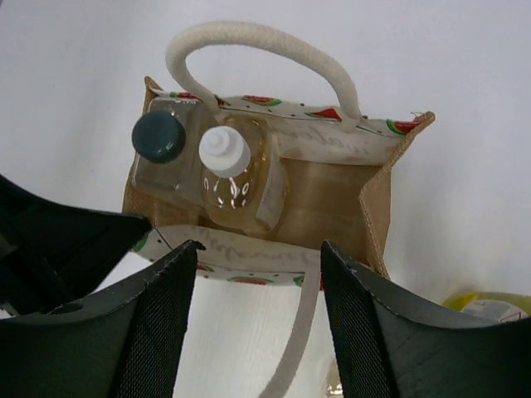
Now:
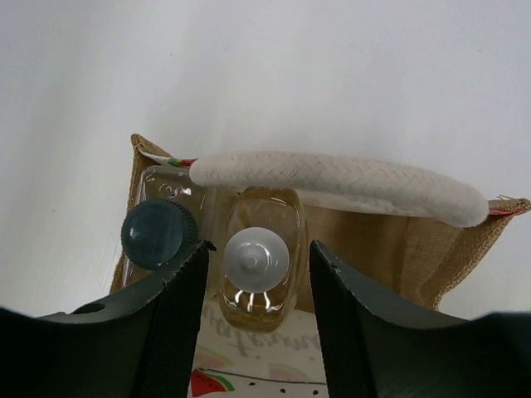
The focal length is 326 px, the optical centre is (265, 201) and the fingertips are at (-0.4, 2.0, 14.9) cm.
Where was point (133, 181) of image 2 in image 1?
[144, 109]
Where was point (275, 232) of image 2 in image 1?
[240, 134]
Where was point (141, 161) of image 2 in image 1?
[150, 95]
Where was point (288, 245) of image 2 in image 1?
[251, 147]
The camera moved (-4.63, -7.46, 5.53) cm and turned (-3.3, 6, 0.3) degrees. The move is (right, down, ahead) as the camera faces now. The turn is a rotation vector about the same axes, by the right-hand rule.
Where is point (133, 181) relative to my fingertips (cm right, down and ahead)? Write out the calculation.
In image 1: (144, 109)
Lens distortion: small
With the camera's turn undone = (144, 109) rotated by (3.3, -6, -0.3) degrees = (100, 84)
Disparity in y = 84 - 181 = -97 px
Pixels from centre = 84 - 201 = -117 px
Depth = (focal length * move down - pixels from centre * move ahead) / disparity = (326 * (-7.46) - (-117) * 5.53) / (-97) = (-2431.96 - (-647.01)) / (-97) = -1784.95 / (-97) = 18.4 cm
Right of the camera = (x - centre x) * depth / focal length = (133 - 265) * 18.4 / 326 = -7.5 cm
Down from the camera = (y - centre y) * depth / focal length = (181 - 201) * 18.4 / 326 = -1.1 cm
Offset = (right, down, depth) - fingertips = (-7.5, -1.1, 18.4) - (-0.4, 2.0, 14.9) = (-7.1, -3.1, 3.5) cm
Would closing now pinch that exact spot? no
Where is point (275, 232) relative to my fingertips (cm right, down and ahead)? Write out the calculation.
In image 1: (240, 134)
Lens distortion: small
With the camera's turn undone = (240, 134) rotated by (3.3, -6, -0.3) degrees = (204, 113)
Disparity in y = 113 - 232 = -119 px
Pixels from centre = 113 - 201 = -88 px
Depth = (focal length * move down - pixels from centre * move ahead) / disparity = (326 * (-7.46) - (-88) * 5.53) / (-119) = (-2431.96 - (-486.64)) / (-119) = -1945.32 / (-119) = 16.3 cm
Right of the camera = (x - centre x) * depth / focal length = (275 - 265) * 16.3 / 326 = 0.5 cm
Down from the camera = (y - centre y) * depth / focal length = (232 - 201) * 16.3 / 326 = 1.6 cm
Offset = (right, down, depth) - fingertips = (0.5, 1.6, 16.3) - (-0.4, 2.0, 14.9) = (0.9, -0.4, 1.4) cm
Would closing now pinch that exact spot? maybe
